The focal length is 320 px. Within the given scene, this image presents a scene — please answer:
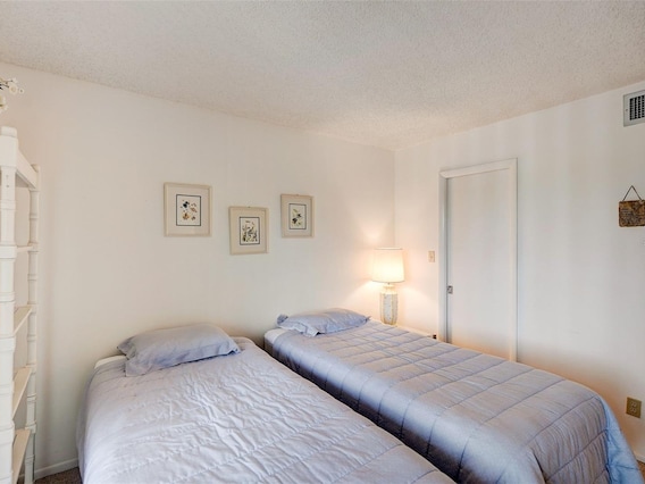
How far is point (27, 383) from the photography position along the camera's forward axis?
1718 mm

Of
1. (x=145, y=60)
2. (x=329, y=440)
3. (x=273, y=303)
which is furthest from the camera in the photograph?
(x=273, y=303)

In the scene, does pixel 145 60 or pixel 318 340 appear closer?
pixel 145 60

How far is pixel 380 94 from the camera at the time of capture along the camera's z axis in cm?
229

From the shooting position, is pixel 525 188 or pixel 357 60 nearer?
pixel 357 60

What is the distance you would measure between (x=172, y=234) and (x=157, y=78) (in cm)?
102

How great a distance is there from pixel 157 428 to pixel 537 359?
107 inches

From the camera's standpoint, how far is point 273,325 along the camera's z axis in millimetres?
2827

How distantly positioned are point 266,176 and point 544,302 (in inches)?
97.6

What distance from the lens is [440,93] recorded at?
7.48ft

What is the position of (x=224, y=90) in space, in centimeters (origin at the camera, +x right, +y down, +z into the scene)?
(-67, -104, 219)

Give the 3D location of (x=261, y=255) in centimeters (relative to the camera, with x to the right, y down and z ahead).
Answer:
(-53, 11, 276)

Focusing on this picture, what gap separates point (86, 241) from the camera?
80.1 inches

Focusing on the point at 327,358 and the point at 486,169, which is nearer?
the point at 327,358

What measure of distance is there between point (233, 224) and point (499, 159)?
7.71ft

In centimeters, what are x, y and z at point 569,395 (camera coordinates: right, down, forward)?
(121, 76, 160)

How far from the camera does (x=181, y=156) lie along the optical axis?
2.37 meters

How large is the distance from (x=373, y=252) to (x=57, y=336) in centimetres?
273

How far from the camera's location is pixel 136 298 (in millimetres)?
2199

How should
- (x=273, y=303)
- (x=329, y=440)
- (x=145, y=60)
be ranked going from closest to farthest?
(x=329, y=440)
(x=145, y=60)
(x=273, y=303)

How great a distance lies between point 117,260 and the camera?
2.13 m

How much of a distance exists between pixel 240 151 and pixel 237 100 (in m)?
0.42

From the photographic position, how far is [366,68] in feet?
6.36
